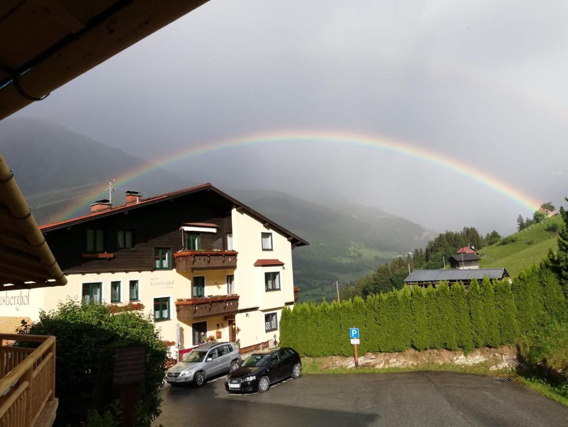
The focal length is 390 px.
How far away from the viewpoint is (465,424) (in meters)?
12.6

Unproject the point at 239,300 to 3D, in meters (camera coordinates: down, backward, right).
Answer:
(6.95, -31.14, -3.54)

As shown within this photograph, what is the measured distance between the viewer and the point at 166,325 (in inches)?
1037

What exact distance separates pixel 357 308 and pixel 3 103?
25.9m

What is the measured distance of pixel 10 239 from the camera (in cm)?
492

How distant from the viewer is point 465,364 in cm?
2256

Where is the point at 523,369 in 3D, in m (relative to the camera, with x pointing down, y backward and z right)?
(8.14, -20.27, 12.55)

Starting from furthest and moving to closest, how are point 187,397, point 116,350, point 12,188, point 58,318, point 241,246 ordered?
1. point 241,246
2. point 187,397
3. point 58,318
4. point 116,350
5. point 12,188

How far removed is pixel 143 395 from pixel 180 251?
19138mm

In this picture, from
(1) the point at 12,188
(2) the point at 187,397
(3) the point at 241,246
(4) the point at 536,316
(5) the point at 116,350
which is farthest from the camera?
(3) the point at 241,246

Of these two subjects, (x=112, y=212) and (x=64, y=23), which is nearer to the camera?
(x=64, y=23)

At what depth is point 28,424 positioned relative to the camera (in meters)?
5.09

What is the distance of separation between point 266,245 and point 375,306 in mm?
12269

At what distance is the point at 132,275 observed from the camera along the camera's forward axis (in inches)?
990

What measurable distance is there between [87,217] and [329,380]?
16424 mm

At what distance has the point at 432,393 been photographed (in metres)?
16.7

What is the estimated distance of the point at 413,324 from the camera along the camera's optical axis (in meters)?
24.3

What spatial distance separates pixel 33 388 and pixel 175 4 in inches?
222

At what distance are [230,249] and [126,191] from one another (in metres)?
9.72

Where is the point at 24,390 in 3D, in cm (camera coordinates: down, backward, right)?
(213, -466, -312)

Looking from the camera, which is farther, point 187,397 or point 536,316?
point 536,316

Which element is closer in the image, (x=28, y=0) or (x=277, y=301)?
(x=28, y=0)

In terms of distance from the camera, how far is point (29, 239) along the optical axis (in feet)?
15.7
